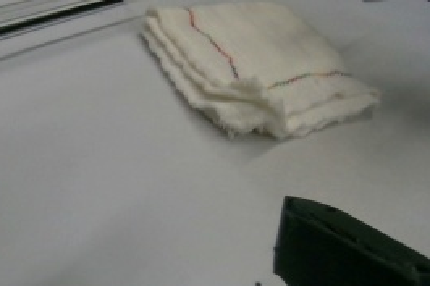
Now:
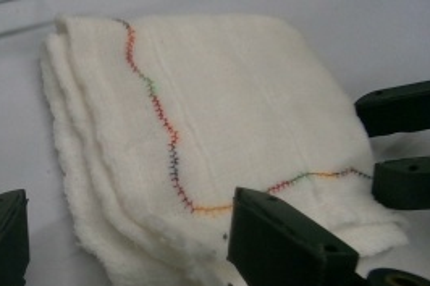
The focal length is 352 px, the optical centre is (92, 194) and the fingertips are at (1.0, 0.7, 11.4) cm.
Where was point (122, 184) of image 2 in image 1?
[211, 77]
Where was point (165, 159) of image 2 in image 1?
[229, 67]
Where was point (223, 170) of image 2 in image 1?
[261, 72]
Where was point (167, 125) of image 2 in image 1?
[224, 53]
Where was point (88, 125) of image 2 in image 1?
[181, 57]
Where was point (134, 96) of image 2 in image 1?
[202, 42]
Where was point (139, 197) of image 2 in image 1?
[221, 81]
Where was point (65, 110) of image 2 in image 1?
[166, 53]
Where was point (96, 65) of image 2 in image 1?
[177, 29]
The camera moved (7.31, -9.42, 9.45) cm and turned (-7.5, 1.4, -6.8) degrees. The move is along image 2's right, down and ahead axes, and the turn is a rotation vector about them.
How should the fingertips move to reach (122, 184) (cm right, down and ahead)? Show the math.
Match in image 1: (211, 77)
Lens distortion: small
Without the rotation = (211, 77) rotated by (7.5, -1.4, 6.8) degrees = (224, 40)
Disparity in y = 40 - 184 = -144 px
Pixels from centre = 40 - 194 = -154 px
Depth = (focal length × move down - pixels from centre × move ahead) / disparity = (352 × (-9.42) - (-154) × 9.45) / (-144) = (-3315.84 - (-1455.3)) / (-144) = -1860.54 / (-144) = 12.9 cm
Right of the camera = (x - centre x) × depth / focal length = (122 - 92) × 12.9 / 352 = 1.1 cm
Down from the camera = (y - centre y) × depth / focal length = (184 - 194) × 12.9 / 352 = -0.4 cm
Offset = (right, down, depth) - fingertips = (1.1, -0.4, 12.9) - (1.0, 0.7, 11.4) = (0.1, -1.1, 1.5) cm
Between the fingers? no
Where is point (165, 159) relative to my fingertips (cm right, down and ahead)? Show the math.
Match in image 1: (229, 67)
Lens distortion: small
Without the rotation = (229, 67) rotated by (7.5, -1.4, 6.8) degrees = (244, 32)
Disparity in y = 32 - 159 = -127 px
Pixels from centre = 32 - 194 = -162 px
Depth = (focal length × move down - pixels from centre × move ahead) / disparity = (352 × (-9.42) - (-162) × 9.45) / (-127) = (-3315.84 - (-1530.9)) / (-127) = -1784.94 / (-127) = 14.1 cm
Right of the camera = (x - centre x) × depth / focal length = (165 - 92) × 14.1 / 352 = 2.9 cm
Down from the camera = (y - centre y) × depth / focal length = (159 - 194) × 14.1 / 352 = -1.4 cm
Offset = (right, down, depth) - fingertips = (2.9, -1.4, 14.1) - (1.0, 0.7, 11.4) = (1.9, -2.1, 2.7) cm
Between the fingers? no
